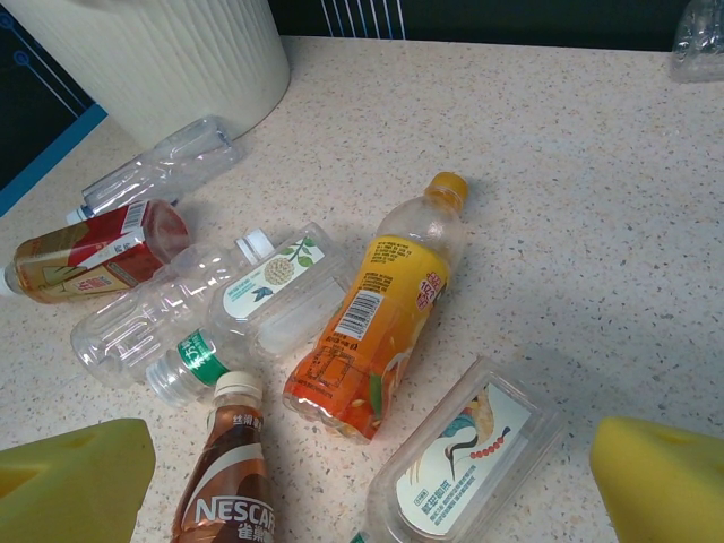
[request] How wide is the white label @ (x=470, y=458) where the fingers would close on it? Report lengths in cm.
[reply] Roughly 2.9 centimetres.
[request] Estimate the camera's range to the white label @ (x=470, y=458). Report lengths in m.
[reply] The camera is 0.213 metres from the white label @ (x=470, y=458).
